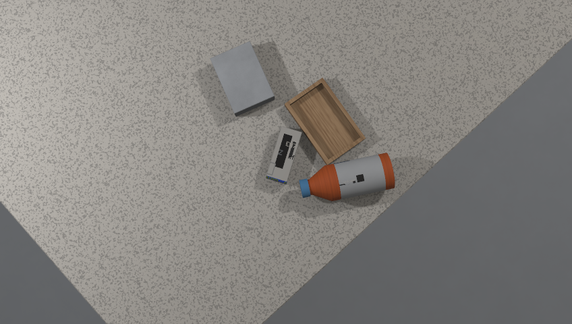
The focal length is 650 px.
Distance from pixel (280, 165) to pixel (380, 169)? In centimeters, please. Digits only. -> 16.2
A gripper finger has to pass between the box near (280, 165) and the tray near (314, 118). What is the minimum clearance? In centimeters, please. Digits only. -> 0.4
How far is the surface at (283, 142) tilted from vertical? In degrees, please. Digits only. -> 90
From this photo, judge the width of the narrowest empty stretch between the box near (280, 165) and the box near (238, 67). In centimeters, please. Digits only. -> 4.9
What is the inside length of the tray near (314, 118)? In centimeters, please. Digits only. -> 11.2
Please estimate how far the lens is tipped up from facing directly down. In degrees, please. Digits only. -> 5
